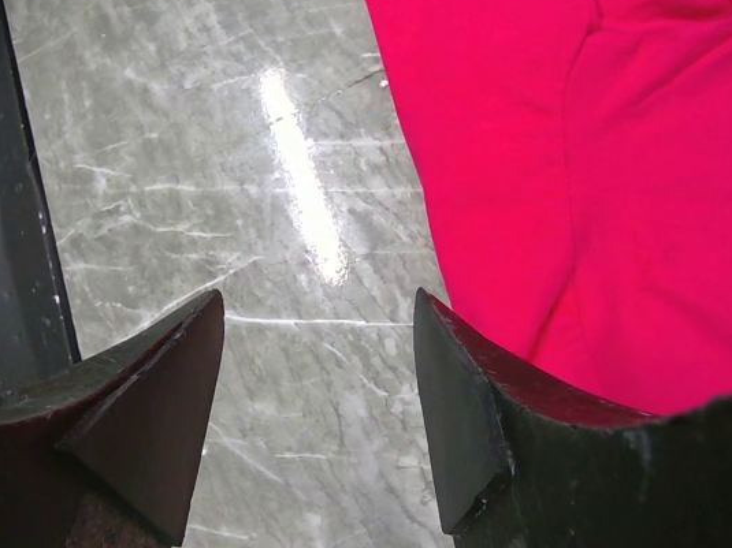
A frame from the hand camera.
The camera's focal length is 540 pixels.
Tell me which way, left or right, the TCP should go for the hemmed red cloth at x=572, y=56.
Right.
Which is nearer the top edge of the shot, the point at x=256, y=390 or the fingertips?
The fingertips.
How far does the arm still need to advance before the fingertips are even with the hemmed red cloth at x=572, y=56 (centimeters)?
16.9 centimeters.
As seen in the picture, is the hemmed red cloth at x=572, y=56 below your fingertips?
No.
